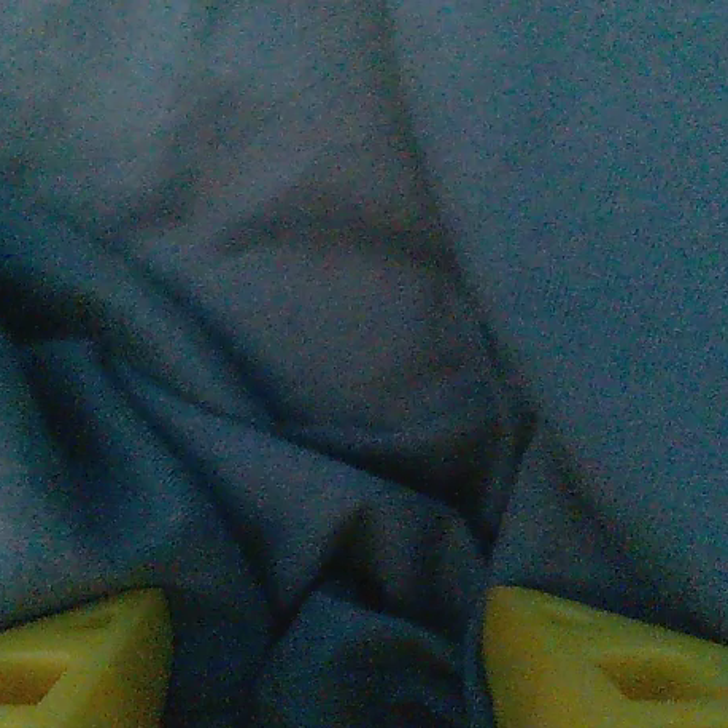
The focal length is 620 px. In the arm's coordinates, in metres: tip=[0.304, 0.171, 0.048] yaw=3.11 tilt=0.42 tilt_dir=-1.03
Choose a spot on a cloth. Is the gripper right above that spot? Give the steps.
Cloth: pixel (461, 337)
Where the gripper would land: (326, 619)
Error right in the image ≈ 0.019 m
Error up in the image ≈ 0.042 m
Image right, in the arm's axes = (cos(yaw), sin(yaw)) = (cos(3.11), sin(3.11)) = (-1.000, 0.032)
Image up, in the arm's axes = (-sin(yaw), cos(yaw)) = (-0.032, -1.000)
Move = error right × image right + error up × image up = 0.019 × (-1.000, 0.032) + 0.042 × (-0.032, -1.000) = (-0.020, -0.041) m
New position = tip + move = (0.304, 0.171) + (-0.020, -0.041) = (0.284, 0.130) m
Distance to move = √((-0.020)² + (-0.041)²) = 0.046 m
Lined up (within 0.02 m)? 0.046 ≥ 0.02, so no
